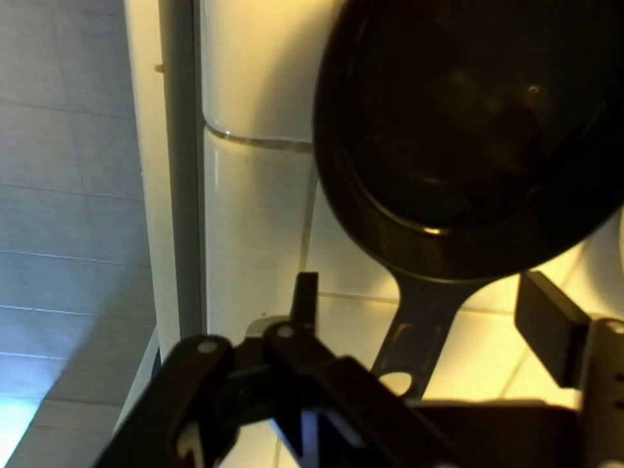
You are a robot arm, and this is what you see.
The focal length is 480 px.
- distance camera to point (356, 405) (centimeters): 8.6
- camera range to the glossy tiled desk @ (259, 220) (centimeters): 18.1
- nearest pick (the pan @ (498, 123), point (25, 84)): pan @ (498, 123)
